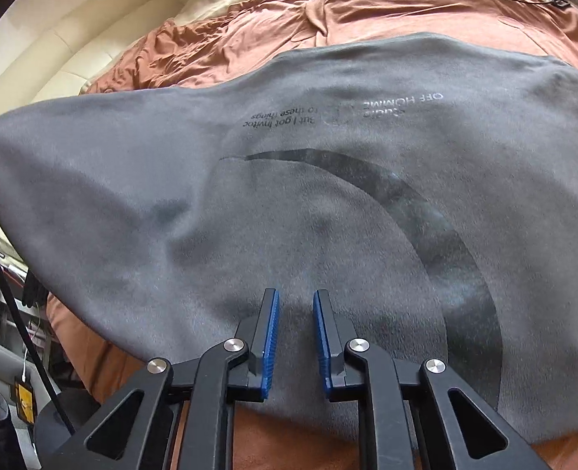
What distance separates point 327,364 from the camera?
79mm

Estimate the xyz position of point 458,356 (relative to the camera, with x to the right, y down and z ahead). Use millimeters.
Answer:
(78, 56, 93)

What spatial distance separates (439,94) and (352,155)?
0.294 ft

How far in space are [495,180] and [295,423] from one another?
175 mm

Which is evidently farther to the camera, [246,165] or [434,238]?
[246,165]

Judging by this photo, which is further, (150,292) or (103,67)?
(103,67)

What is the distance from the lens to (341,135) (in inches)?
6.93

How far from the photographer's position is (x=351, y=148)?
0.167 m

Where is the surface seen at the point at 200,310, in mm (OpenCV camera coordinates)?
(-55, 47, 154)

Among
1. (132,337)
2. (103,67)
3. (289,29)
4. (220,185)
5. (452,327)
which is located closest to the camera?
(452,327)

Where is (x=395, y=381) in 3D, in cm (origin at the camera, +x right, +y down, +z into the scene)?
(3.1, 4.3, 6.4)

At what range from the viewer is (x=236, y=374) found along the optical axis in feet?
0.245

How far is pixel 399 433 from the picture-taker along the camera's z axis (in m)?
0.046

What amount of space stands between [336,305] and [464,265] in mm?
69

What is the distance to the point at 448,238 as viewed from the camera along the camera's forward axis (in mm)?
118

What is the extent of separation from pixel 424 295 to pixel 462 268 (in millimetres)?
24

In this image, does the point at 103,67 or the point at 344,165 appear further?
the point at 103,67

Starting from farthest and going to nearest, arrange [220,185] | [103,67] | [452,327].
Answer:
1. [103,67]
2. [220,185]
3. [452,327]

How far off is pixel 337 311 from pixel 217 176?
0.471 feet

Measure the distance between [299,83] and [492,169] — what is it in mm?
188

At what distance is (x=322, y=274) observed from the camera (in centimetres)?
14.0

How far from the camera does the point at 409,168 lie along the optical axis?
0.474ft

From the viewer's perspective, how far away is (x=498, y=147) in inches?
4.62
